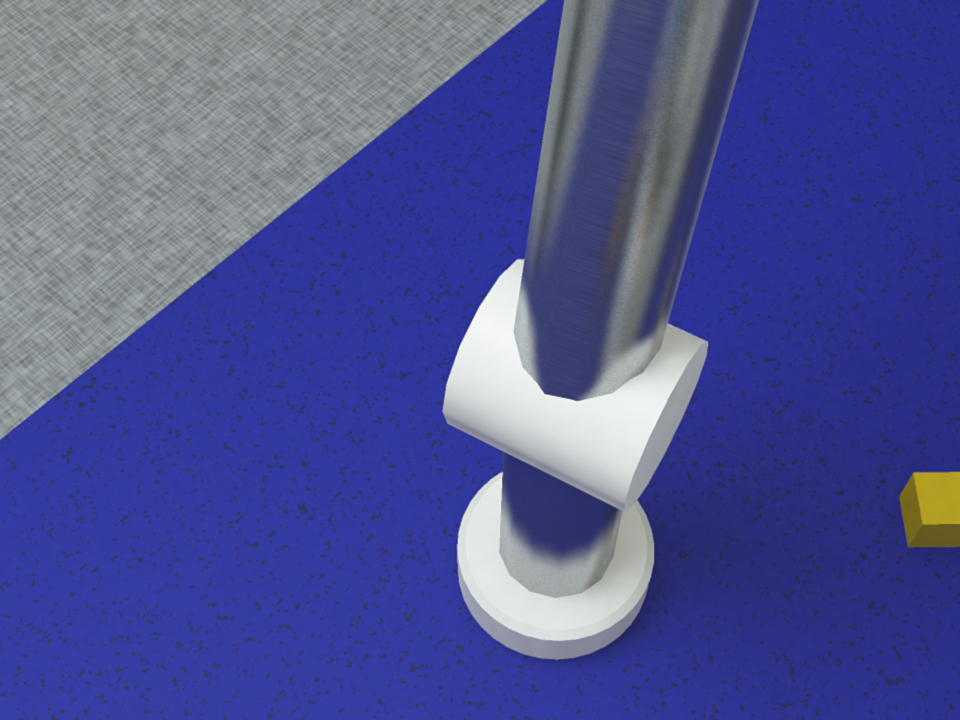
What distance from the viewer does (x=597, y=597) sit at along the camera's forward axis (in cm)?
72.4

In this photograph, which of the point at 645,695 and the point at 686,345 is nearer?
the point at 686,345

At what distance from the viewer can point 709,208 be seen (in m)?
0.886

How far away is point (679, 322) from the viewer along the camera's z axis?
33.29 inches

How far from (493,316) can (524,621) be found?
0.205 metres

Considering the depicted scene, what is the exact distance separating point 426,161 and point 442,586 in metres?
0.276

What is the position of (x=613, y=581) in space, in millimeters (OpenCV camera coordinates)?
(66, 109, 728)

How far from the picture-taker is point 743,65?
3.095 feet

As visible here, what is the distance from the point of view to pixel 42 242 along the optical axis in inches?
79.21

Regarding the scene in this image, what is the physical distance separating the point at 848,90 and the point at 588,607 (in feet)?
1.318

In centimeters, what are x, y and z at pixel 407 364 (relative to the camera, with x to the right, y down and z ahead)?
(-4.1, 0.3, 83.1)

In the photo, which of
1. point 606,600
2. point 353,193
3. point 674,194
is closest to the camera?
point 674,194

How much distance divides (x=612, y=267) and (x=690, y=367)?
0.089m

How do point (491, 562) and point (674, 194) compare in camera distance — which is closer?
point (674, 194)

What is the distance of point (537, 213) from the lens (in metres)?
0.512

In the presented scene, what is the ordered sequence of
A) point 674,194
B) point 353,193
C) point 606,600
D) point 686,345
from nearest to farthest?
point 674,194, point 686,345, point 606,600, point 353,193

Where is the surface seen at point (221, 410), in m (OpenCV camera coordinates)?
(-0.142, 0.028, 0.815)

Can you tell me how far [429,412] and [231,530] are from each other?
0.409 feet

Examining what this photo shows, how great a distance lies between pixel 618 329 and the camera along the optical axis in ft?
1.733

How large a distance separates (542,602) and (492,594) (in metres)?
0.025

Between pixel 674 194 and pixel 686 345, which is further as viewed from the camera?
pixel 686 345

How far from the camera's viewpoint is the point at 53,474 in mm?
795

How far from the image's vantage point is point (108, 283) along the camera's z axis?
197.9cm
